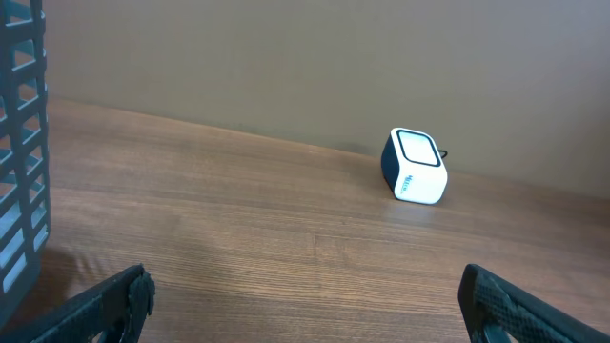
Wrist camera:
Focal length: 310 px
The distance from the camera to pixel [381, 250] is 16 inches.
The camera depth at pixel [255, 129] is 25 inches.
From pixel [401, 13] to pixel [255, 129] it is 14 inches.
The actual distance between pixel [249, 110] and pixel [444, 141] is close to 17 inches.
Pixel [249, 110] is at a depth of 24 inches.
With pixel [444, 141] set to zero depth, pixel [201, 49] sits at -5 inches.
